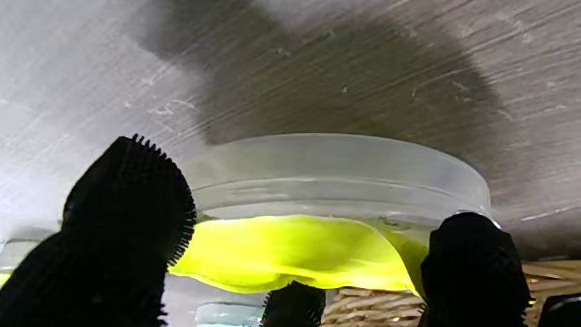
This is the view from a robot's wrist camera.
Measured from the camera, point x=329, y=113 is 11.5cm away.
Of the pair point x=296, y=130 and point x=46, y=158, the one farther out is point x=46, y=158.
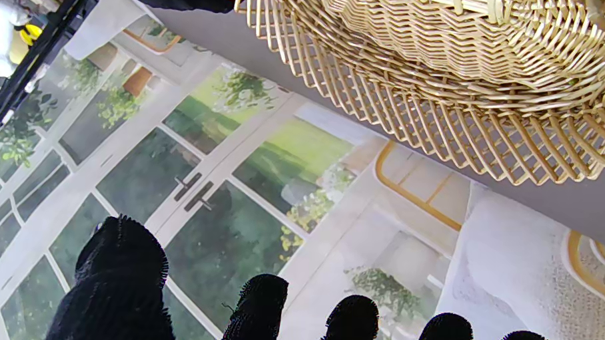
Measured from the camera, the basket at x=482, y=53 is 27.3cm away.
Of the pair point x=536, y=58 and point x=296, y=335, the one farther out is point x=296, y=335.
